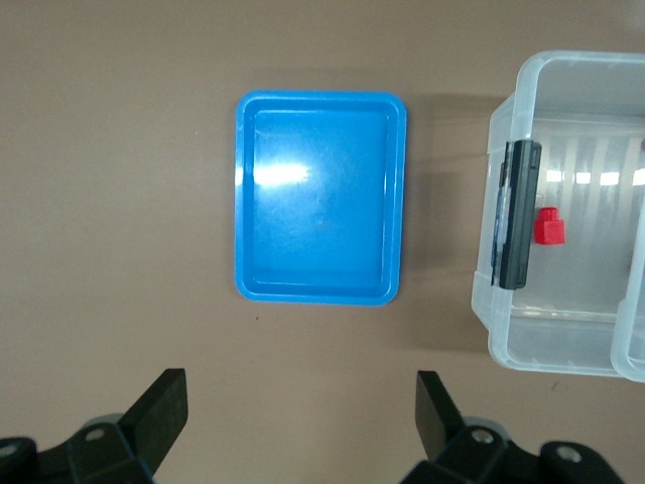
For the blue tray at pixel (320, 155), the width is 26 centimeters.
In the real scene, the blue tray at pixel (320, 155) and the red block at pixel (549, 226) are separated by 37 centimeters, point to point.
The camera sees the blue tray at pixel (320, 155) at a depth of 63 centimeters.
